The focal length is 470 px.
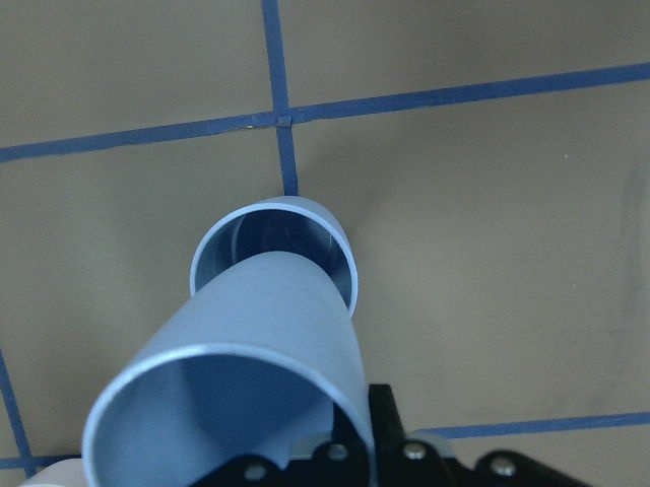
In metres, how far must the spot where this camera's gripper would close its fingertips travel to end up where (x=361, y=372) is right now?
0.014

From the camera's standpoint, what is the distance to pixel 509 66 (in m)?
0.290

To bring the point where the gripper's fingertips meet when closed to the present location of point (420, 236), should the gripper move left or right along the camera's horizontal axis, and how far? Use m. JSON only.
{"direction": "right", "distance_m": 0.051}

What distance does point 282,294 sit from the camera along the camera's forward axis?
0.164 meters

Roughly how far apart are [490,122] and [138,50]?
228 millimetres

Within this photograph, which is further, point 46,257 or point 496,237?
point 46,257

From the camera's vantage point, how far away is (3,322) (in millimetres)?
350

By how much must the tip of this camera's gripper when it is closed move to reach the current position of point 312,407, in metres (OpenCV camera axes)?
(-0.018, 0.010, 0.035)

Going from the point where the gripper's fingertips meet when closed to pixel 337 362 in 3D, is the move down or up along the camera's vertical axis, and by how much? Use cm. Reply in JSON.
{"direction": "up", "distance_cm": 2.2}

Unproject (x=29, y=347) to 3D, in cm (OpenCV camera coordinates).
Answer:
(-22.4, 7.8, 35.4)

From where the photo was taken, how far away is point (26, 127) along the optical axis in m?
0.316

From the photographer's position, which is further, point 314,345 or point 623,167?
point 623,167

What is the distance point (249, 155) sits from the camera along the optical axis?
31.2cm

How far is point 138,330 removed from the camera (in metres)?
0.345

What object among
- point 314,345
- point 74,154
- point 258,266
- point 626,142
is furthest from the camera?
point 74,154

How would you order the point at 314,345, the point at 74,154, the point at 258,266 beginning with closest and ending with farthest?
the point at 314,345, the point at 258,266, the point at 74,154

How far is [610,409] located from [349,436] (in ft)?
0.977

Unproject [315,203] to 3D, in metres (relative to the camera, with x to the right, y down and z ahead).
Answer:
(-0.008, -0.026, 0.303)

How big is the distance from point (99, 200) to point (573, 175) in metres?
0.316

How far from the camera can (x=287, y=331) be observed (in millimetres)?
140

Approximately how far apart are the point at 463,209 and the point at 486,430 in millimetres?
166

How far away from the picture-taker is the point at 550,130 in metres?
0.297

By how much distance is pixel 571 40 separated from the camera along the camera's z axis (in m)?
0.284

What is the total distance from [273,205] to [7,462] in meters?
0.342

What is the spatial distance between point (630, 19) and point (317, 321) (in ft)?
0.897

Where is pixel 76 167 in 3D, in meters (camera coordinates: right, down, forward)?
(-0.170, -0.052, 0.321)
